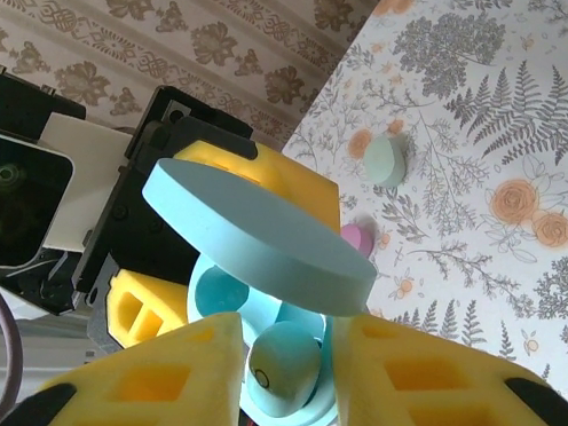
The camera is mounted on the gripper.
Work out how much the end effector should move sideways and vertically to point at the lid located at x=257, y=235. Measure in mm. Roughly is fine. left 6 millimetres, up 26 millimetres
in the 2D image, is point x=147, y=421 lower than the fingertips yes
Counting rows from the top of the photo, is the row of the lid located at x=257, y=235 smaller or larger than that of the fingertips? smaller
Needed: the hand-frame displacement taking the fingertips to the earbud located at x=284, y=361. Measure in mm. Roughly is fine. left 1 millimetre, down 0 millimetres, back 7 millimetres
